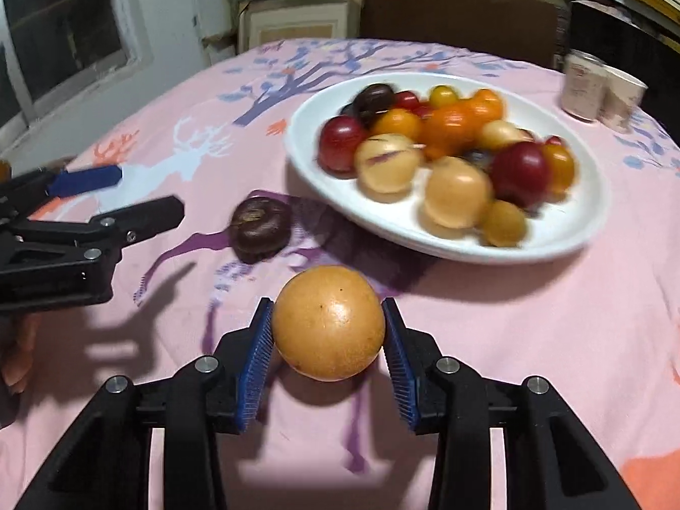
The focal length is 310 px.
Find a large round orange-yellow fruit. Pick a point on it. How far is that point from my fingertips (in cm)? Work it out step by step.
Where the fingertips would meet: at (331, 313), depth ≈ 12.9 cm
Large round orange-yellow fruit: at (328, 324), depth ≈ 10.0 cm
Ahead = object depth - fingertip depth = 10.0 - 12.9 = -2.9 cm
Right of the fingertips ≈ -0.1 cm
Down from the fingertips ≈ -0.4 cm
Straight-line distance = sqrt(ahead^2 + right^2 + down^2) = sqrt((-2.9)^2 + (-0.1)^2 + (-0.4)^2) = 2.9 cm
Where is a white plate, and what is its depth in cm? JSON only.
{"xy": [567, 226], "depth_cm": 16.0}
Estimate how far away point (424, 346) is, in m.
0.086
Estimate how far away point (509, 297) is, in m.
0.148
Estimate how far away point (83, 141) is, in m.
0.918
